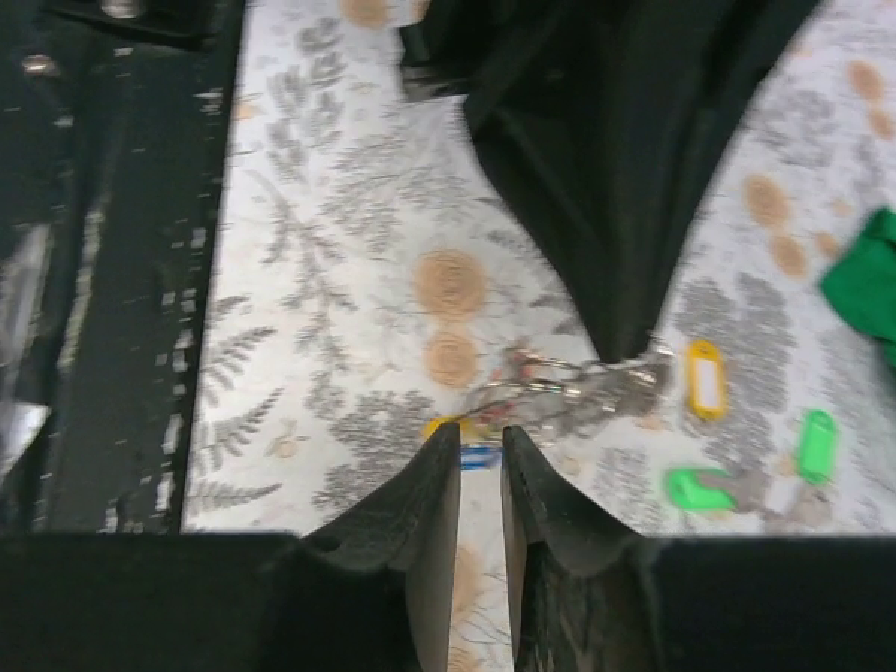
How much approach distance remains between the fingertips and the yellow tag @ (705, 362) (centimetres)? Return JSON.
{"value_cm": 13.8}
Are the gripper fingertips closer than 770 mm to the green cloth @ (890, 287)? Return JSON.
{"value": true}
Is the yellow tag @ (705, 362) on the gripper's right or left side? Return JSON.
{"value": "right"}
